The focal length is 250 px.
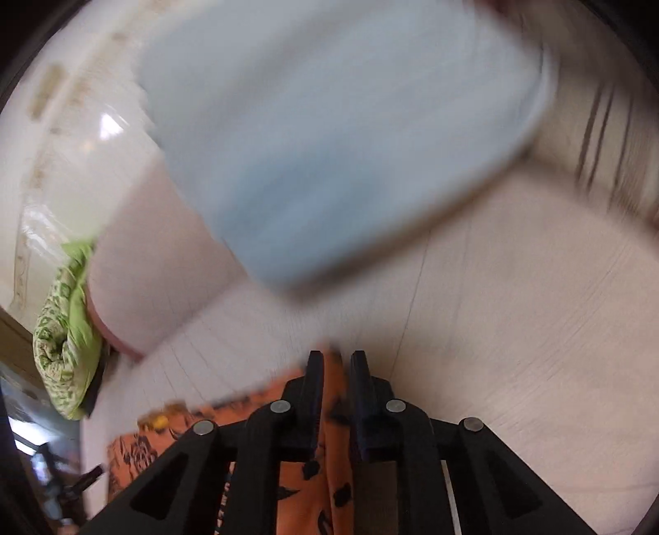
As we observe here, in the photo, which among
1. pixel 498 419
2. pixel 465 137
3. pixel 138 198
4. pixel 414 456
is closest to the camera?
pixel 414 456

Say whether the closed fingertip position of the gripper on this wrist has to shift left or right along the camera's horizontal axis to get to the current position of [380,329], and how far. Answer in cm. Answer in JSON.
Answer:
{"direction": "right", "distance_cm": 3.3}

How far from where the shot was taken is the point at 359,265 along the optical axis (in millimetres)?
225

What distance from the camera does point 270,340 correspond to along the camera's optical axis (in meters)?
0.234

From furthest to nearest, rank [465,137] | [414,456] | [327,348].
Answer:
[327,348], [465,137], [414,456]

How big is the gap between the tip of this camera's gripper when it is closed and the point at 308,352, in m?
0.077

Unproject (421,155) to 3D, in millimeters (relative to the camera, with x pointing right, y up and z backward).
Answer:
(59, 89, -145)

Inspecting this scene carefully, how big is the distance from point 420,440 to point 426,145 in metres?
0.167

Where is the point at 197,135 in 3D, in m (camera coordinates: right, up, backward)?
(-0.107, 0.120, -0.152)

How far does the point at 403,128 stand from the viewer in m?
0.143

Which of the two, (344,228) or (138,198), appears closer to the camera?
(344,228)

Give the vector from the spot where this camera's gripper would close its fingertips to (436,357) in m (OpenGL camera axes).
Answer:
(0.064, -0.007, -0.018)

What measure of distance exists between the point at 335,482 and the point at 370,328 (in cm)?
11.2

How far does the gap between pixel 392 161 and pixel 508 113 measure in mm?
119

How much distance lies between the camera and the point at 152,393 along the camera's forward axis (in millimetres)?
306

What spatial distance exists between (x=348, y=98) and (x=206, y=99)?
11.8 centimetres

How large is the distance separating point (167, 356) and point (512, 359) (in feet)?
1.434

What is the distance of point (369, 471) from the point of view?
0.407 feet

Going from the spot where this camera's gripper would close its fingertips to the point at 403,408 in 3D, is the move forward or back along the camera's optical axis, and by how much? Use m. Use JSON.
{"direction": "back", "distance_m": 0.052}

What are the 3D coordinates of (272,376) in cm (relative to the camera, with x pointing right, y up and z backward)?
(-5.2, -7.6, -20.7)

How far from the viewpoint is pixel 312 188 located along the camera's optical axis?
15.3 cm

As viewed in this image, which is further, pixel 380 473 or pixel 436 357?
pixel 436 357

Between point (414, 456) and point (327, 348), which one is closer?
point (414, 456)

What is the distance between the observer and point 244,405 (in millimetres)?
188

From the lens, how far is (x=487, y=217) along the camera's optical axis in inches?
7.06

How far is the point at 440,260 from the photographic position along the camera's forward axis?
7.24 inches

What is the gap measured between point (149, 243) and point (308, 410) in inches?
14.49
